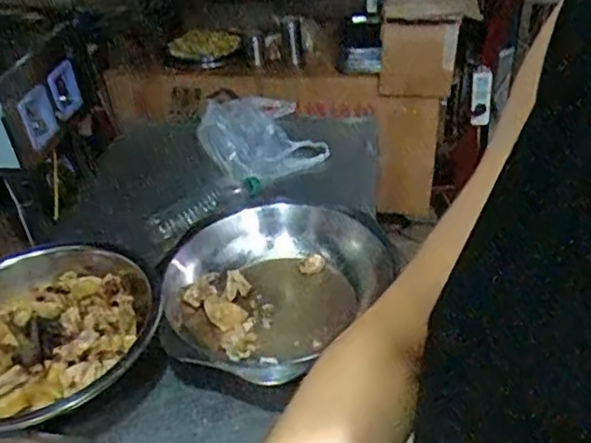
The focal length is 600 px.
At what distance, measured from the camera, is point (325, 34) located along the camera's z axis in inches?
78.84

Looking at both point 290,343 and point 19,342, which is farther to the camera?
point 290,343

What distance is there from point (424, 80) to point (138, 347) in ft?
4.859

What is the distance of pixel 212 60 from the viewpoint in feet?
6.710

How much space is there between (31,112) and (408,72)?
1215mm

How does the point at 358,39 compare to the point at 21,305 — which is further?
the point at 358,39

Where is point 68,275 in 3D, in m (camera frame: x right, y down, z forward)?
(-0.352, 0.084, 0.924)

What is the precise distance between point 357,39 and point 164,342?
1478mm

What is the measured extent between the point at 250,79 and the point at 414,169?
78.7cm

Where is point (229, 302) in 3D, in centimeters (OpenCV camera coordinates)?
(-10.1, 12.4, 91.4)

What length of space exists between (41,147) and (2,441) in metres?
1.531

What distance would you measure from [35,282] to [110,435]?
0.983 ft

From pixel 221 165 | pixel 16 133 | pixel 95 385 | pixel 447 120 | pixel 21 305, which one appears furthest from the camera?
pixel 447 120

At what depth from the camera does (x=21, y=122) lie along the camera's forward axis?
1.821 meters

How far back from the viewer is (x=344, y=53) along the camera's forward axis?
2011mm

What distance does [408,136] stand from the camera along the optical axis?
1.985m

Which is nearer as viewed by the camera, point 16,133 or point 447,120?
point 16,133

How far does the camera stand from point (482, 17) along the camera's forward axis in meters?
2.059

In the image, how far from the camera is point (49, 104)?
6.867 ft

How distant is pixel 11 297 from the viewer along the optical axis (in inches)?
35.68

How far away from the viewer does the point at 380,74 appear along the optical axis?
202.1 cm

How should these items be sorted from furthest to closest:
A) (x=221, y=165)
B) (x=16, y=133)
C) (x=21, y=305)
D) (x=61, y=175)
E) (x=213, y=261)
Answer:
(x=61, y=175), (x=16, y=133), (x=221, y=165), (x=213, y=261), (x=21, y=305)

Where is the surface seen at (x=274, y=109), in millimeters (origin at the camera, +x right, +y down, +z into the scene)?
(-53, -278, 1493)
